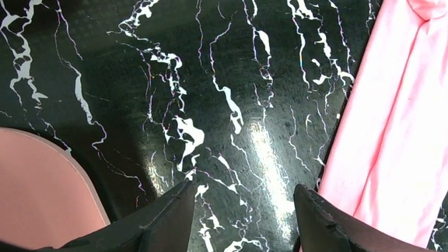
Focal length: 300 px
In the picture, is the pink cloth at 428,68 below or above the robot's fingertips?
above
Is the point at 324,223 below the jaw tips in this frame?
yes
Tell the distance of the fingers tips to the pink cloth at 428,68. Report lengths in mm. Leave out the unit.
337
